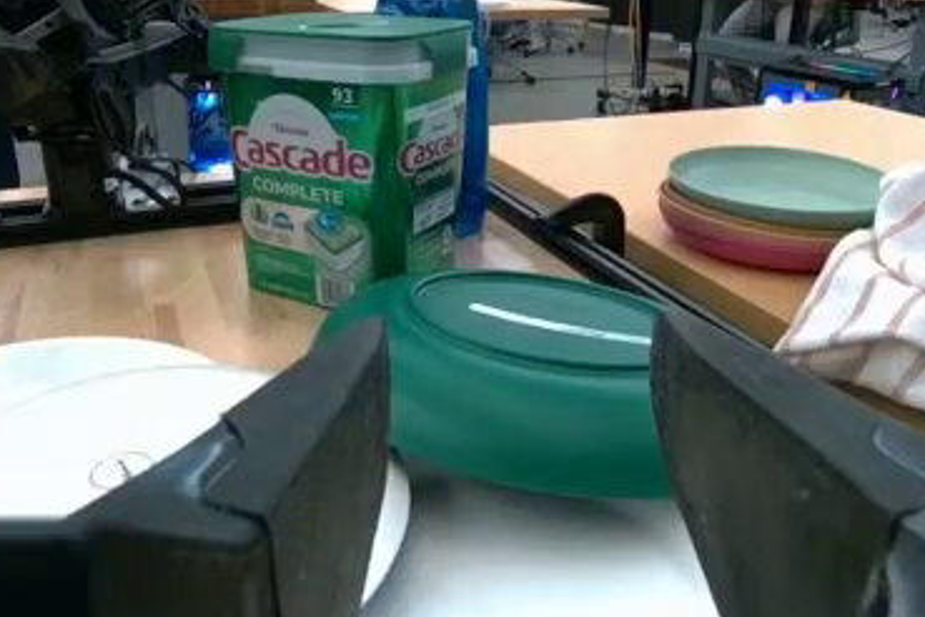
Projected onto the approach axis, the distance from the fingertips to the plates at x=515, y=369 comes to 22.4cm.
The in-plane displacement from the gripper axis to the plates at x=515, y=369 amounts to 1.9cm to the right and 13.3cm down.
